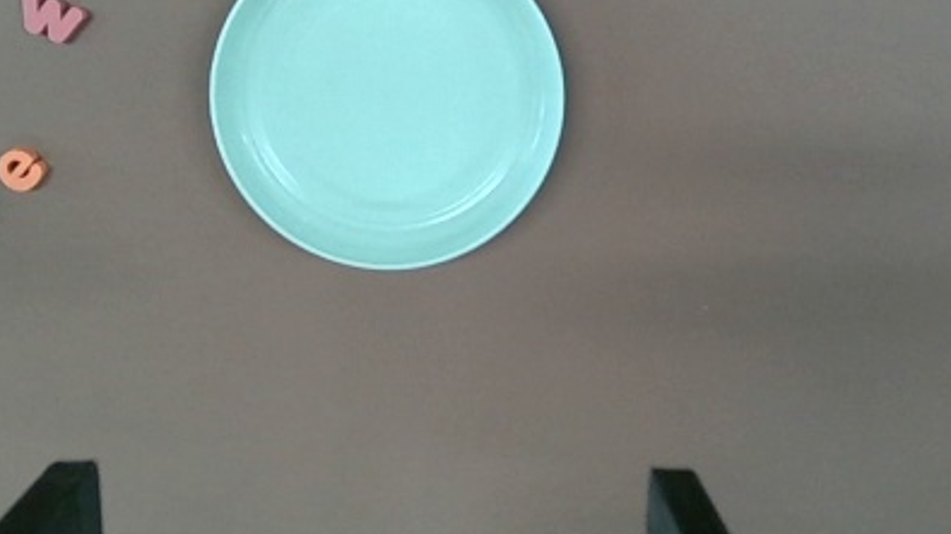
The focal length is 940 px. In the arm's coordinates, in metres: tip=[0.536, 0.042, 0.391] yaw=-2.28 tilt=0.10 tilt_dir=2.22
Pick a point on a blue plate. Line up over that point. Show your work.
Blue plate: at (386, 92)
Where the gripper would land: (433, 108)
Error right in the picture: about -0.027 m
Error up in the picture: about 0.010 m
Picture right, in the arm's axes = (cos(yaw), sin(yaw)) = (cos(-2.28), sin(-2.28)) = (-0.651, -0.759)
Picture up, in the arm's axes = (-sin(yaw), cos(yaw)) = (0.759, -0.651)
Move = error right * picture right + error up * picture up = -0.027 * (-0.651, -0.759) + 0.010 * (0.759, -0.651) = (0.025, 0.014) m
New position = tip + move = (0.536, 0.042) + (0.025, 0.014) = (0.561, 0.056) m
Length of the move = sqrt(0.025^2 + 0.014^2) = 0.029 m
Lined up already (within 0.02 m)? 0.029 >= 0.02, so no
